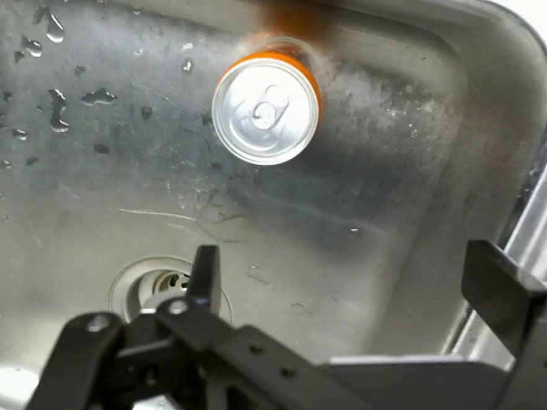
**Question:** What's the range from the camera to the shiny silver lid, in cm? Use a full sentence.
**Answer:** The shiny silver lid appears at a camera distance of 22.8 cm.

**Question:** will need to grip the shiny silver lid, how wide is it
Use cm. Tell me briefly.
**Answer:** The shiny silver lid has a width of 5.4 cm.

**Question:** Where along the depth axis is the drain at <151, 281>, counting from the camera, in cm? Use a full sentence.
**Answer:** The range from the camera to the drain at <151, 281> is 40.9 cm.

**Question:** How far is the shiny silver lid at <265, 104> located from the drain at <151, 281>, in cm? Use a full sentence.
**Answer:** The distance of the shiny silver lid at <265, 104> from the drain at <151, 281> is about 23.8 cm.

